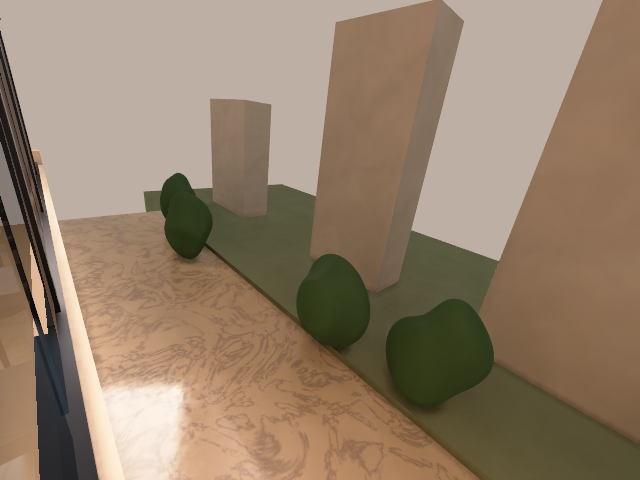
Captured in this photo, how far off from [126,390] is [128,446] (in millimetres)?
313

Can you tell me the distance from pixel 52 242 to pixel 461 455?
201.7 cm

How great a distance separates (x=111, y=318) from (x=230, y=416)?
1.17 meters

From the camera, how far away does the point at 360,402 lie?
1.52 m

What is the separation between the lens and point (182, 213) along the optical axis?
2.60 meters

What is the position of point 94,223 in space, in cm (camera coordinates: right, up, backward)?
(-272.9, 20.0, -333.8)

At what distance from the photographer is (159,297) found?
85.34 inches

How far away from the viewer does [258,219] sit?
4.03 meters

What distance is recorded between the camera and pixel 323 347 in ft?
6.15

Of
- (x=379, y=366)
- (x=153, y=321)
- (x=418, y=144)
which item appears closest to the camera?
(x=379, y=366)

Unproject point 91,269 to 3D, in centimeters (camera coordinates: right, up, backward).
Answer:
(-200.3, -25.9, -241.8)

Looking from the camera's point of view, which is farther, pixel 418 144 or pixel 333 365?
pixel 418 144

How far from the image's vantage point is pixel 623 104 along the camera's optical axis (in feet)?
4.14

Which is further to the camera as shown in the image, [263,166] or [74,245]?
[263,166]

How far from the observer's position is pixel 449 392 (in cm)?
138.0

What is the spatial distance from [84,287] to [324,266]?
1957mm

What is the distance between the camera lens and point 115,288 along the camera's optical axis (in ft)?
7.25

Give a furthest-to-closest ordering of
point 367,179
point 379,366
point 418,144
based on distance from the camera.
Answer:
point 367,179 > point 418,144 > point 379,366

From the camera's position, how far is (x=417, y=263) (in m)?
3.23

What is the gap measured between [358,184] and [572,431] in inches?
80.13

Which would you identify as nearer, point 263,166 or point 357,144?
point 357,144

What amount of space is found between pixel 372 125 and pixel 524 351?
1.89 meters

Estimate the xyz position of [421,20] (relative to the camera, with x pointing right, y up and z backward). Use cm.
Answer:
(66.6, 144.1, -181.0)
